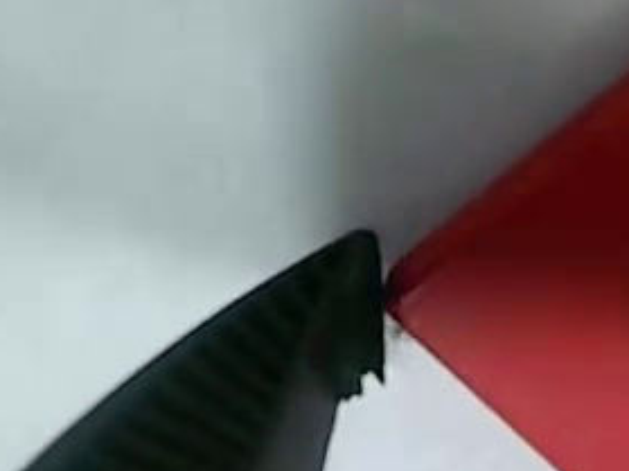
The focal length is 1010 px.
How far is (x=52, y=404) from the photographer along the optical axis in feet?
0.53

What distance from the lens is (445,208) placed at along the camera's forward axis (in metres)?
0.14

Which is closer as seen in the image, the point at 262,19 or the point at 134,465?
the point at 134,465

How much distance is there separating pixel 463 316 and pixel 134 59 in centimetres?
5.3

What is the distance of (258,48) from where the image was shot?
0.419 ft

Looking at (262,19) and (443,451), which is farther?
(443,451)

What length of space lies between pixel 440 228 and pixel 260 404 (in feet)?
0.13

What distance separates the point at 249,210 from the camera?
0.14 m

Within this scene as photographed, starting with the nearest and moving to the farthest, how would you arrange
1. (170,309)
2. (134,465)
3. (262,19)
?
1. (134,465)
2. (262,19)
3. (170,309)

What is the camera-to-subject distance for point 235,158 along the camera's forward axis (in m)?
0.14

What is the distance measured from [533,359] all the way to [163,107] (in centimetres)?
5.8

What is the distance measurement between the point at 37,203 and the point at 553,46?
0.240ft

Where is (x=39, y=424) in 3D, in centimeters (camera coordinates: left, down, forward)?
(4.1, 2.8, 16.2)

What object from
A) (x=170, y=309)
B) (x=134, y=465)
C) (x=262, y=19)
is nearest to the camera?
(x=134, y=465)

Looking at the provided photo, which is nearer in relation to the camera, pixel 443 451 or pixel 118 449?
pixel 118 449

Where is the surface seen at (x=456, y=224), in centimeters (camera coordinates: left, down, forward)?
(-1.8, -0.1, 13.0)

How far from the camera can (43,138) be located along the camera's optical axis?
0.14 metres

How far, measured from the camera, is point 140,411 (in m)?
0.10

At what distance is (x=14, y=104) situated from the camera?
0.450 feet

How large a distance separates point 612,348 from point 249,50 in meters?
0.06

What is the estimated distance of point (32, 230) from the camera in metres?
0.15

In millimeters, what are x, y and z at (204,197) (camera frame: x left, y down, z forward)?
(15, -5, 140)

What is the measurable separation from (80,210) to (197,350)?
44 mm
